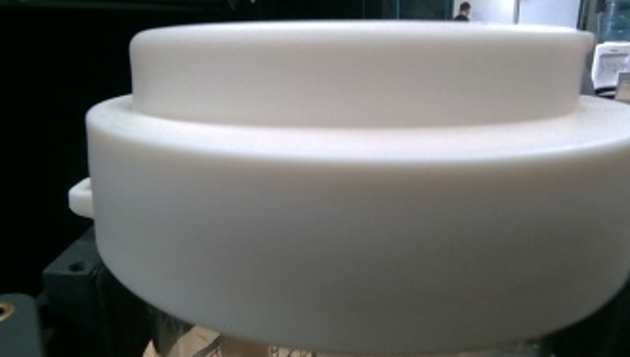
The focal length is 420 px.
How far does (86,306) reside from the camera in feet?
0.22

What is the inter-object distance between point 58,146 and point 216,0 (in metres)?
0.58

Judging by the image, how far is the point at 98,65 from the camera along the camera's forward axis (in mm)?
941

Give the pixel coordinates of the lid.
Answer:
(356, 176)

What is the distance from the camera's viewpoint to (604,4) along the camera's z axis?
4147 millimetres

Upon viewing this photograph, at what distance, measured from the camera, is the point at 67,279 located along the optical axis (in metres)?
0.07

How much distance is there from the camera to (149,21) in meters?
1.02

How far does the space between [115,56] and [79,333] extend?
104.3 centimetres

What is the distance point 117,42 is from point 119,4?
0.279 ft

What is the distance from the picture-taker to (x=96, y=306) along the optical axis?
0.223 ft

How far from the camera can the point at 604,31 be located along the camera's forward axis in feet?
13.19

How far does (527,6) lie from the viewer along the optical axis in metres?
4.49

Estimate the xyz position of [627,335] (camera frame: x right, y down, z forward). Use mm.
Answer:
(52, 26, 70)

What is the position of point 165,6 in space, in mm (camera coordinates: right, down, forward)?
(-379, -434, 1038)
